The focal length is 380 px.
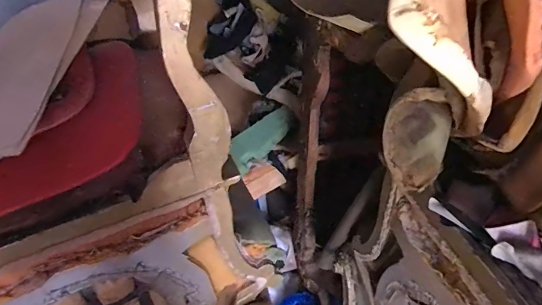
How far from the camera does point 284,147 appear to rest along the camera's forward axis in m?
1.487

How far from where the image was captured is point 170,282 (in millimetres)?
738

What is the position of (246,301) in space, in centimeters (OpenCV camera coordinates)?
(-5.8, 34.9, 89.0)

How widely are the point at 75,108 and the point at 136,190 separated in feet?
0.529

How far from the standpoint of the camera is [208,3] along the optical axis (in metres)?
1.601

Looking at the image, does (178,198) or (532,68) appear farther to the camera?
(178,198)

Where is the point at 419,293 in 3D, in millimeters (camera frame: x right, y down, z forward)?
(260, 247, 674)

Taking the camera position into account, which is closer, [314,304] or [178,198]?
[178,198]

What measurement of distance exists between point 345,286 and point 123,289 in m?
0.577

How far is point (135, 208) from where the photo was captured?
61.1 cm

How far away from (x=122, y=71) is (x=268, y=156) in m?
0.859

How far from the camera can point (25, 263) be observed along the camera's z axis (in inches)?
22.73

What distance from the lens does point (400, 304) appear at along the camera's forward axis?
0.757m

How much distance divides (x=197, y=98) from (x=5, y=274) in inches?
15.93

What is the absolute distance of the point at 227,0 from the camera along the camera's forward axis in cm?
161.3

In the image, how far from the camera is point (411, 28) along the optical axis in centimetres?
30.1

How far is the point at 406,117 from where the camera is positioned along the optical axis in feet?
1.664

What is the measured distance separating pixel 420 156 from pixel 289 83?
3.291 ft

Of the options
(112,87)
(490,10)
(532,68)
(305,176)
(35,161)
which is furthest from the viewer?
(305,176)

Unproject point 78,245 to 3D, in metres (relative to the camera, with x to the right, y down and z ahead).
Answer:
(-0.309, 0.149, 0.598)

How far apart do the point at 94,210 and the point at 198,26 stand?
1.222 meters

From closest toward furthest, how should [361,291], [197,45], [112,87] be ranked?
1. [112,87]
2. [361,291]
3. [197,45]
